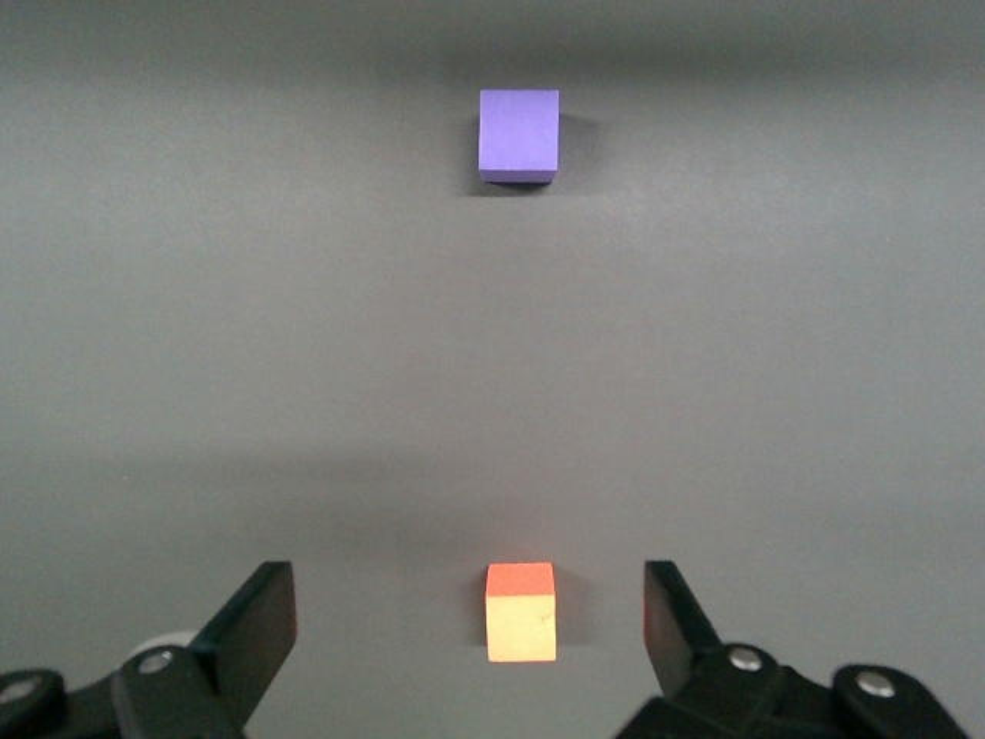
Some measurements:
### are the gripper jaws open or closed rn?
The gripper jaws are open, with a wide gap between them.

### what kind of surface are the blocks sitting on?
They're on a plain, smooth grey surface.

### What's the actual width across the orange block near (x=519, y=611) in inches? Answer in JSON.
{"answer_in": 2.4}

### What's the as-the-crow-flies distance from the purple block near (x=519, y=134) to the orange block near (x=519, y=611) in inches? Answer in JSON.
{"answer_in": 15.6}

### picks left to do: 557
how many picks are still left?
There are 557 picks left.

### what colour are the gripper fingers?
Black

